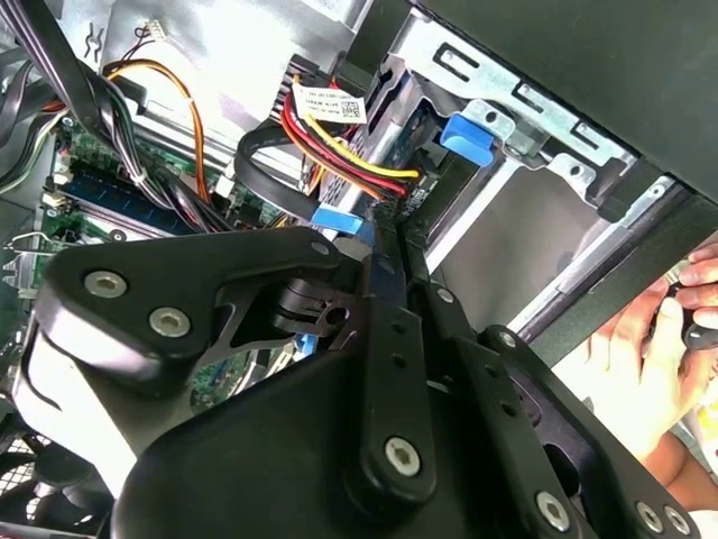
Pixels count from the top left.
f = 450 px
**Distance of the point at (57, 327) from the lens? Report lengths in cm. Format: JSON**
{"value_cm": 6.6}

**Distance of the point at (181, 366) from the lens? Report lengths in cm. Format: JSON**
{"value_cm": 6.7}

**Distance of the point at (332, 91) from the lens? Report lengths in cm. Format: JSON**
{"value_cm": 15.2}

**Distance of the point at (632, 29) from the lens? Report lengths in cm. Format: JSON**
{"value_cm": 10.7}

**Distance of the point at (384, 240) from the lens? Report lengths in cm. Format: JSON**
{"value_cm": 13.3}

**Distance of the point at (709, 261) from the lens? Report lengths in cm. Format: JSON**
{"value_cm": 34.2}

